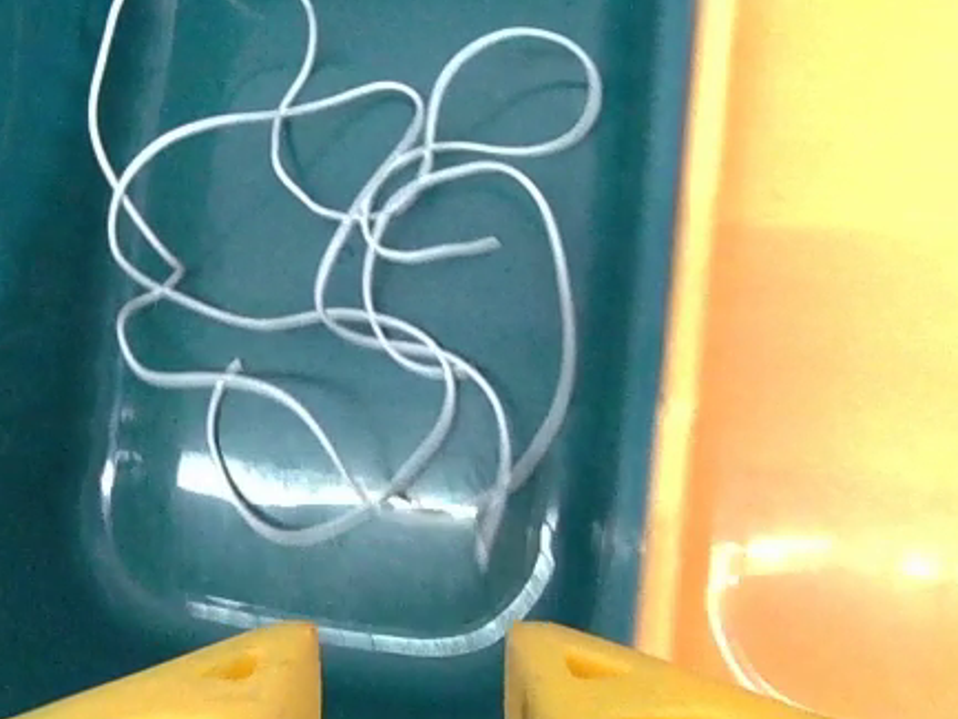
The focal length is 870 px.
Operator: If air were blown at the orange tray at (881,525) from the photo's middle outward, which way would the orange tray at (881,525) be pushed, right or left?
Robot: Right
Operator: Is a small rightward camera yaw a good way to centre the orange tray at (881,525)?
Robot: Yes
